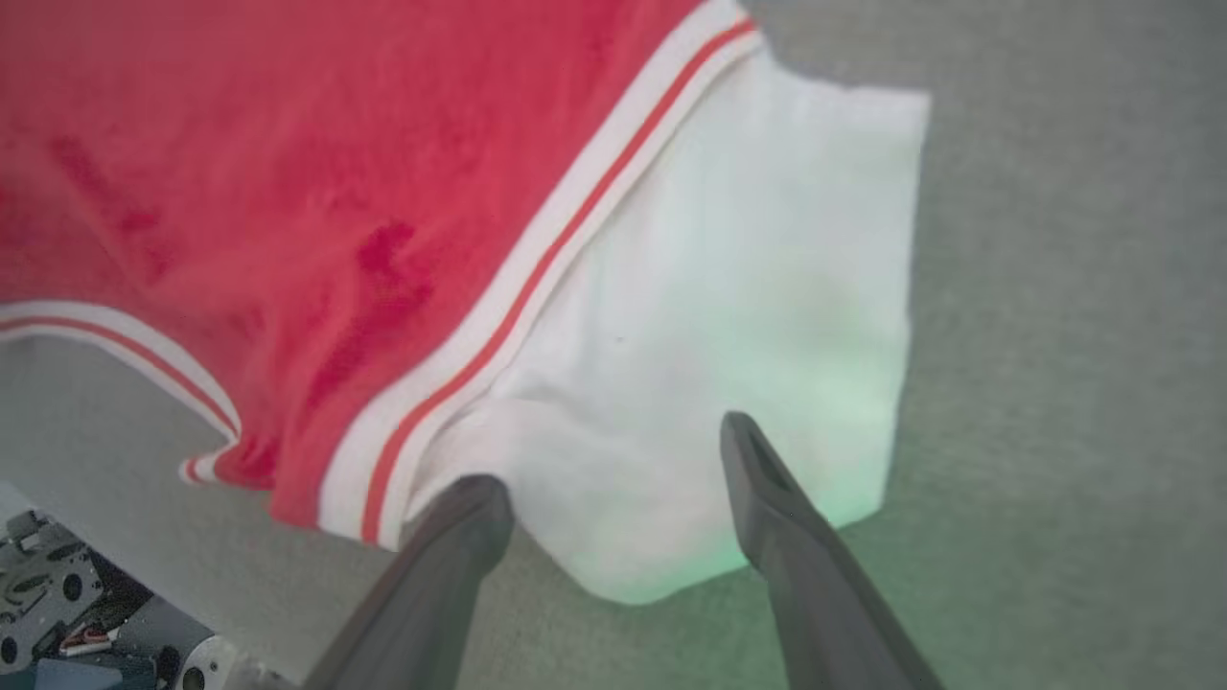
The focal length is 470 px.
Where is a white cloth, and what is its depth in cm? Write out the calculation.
Location: (781, 324)
Opposite edges: (592, 241), (887, 473)
Apparent size = √((887 - 592)² + (473 - 241)²) = 375 px
Physical size ≈ 9.5 cm
Distance = focal length × physical size / apparent size = 470 × 9.5 / 375 = 11.9 cm
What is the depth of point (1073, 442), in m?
0.109
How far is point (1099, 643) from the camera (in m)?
0.106
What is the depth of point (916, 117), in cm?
12.1
